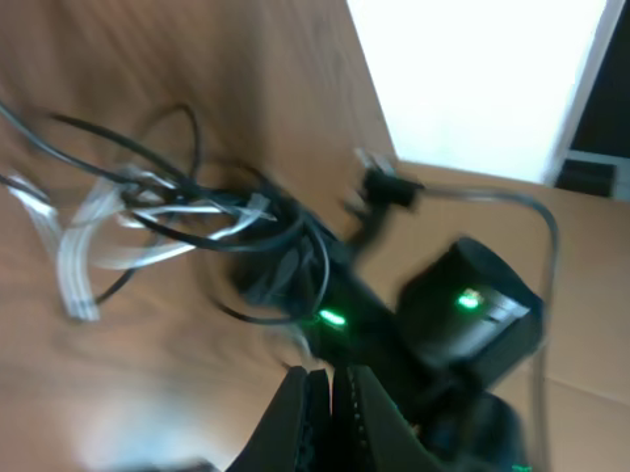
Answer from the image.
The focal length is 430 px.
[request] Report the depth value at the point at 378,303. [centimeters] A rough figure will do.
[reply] 27 centimeters
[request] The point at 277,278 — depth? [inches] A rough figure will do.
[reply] 11 inches
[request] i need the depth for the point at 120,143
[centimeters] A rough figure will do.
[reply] 37 centimeters
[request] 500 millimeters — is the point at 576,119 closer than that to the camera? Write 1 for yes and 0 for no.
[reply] 0
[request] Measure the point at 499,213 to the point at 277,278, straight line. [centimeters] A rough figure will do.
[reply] 85 centimeters
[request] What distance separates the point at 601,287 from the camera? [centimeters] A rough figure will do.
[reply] 86 centimeters
